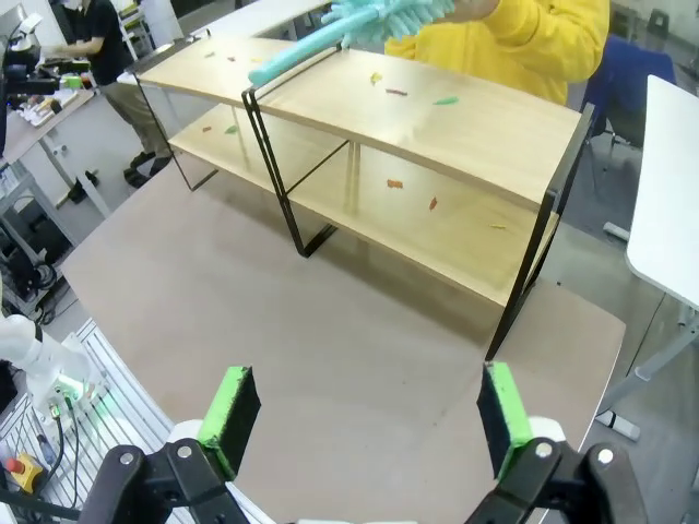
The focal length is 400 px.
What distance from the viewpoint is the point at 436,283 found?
0.697 m

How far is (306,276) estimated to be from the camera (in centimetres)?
74.4

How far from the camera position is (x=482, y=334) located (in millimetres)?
624

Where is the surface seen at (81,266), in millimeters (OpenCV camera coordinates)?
(-691, -9, 854)

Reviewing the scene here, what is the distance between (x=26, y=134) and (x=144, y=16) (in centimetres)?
286.4

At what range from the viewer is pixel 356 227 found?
1.901ft

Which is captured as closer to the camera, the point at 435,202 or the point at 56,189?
the point at 435,202

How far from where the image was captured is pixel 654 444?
1146 millimetres

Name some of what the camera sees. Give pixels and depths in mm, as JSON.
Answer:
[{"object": "shelves", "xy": [481, 131], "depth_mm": 401}, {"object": "duster", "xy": [371, 16], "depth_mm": 357}]

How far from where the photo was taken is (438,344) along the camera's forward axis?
0.626m

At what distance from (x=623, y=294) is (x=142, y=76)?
205.3cm

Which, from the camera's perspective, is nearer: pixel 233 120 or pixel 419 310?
pixel 419 310

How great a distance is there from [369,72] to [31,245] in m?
2.502

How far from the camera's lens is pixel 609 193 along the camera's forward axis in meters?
1.963

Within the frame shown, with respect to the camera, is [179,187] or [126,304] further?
[179,187]

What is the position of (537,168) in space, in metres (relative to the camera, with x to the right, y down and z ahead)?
(0.190, -0.103, 0.358)

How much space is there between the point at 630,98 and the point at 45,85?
254.1cm

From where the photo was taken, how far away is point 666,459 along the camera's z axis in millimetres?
1093
